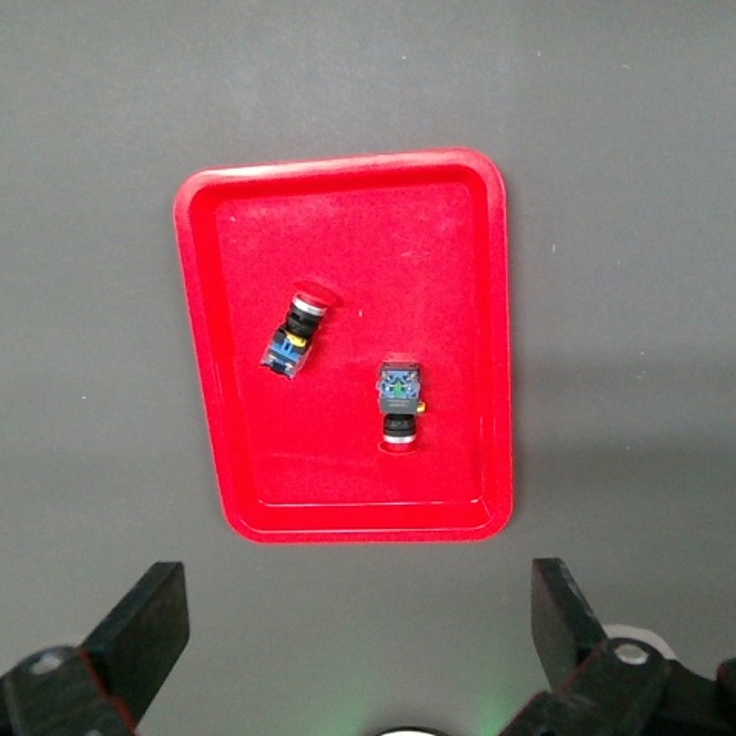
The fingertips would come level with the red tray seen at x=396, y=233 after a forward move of 13 in.
